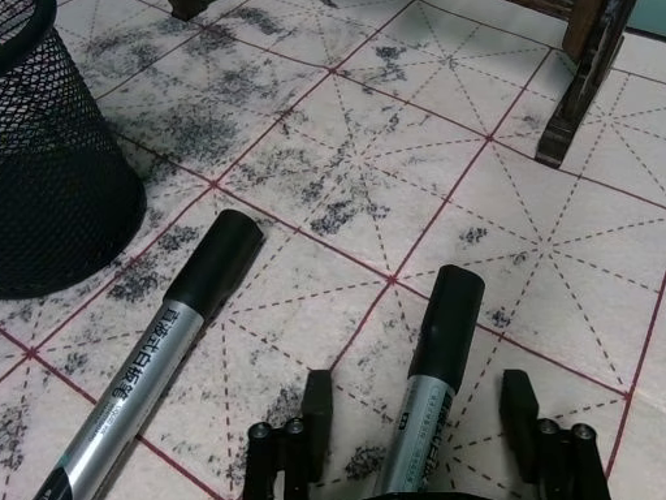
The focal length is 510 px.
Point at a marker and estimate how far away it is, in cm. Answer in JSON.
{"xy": [228, 249], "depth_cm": 20.6}
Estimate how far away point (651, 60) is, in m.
0.312
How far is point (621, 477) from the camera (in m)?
0.169
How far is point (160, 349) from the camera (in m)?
0.178
